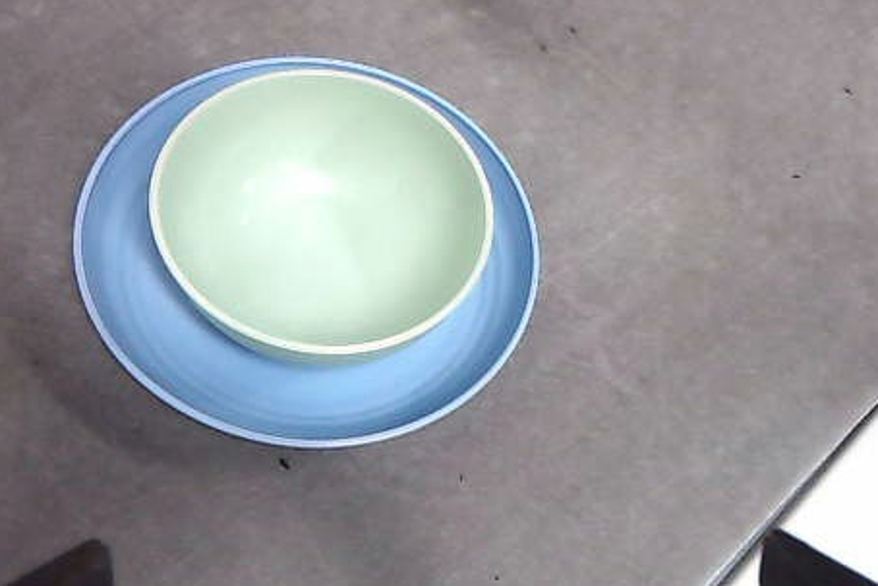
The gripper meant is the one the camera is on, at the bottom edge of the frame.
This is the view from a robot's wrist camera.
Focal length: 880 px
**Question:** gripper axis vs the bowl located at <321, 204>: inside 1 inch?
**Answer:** No

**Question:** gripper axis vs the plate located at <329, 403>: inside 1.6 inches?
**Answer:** No

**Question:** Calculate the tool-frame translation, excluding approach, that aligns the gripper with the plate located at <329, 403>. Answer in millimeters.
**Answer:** 47 to the left, then 79 down

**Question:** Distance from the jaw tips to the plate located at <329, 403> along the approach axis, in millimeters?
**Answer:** 232

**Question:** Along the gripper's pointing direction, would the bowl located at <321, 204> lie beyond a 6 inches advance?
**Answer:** Yes

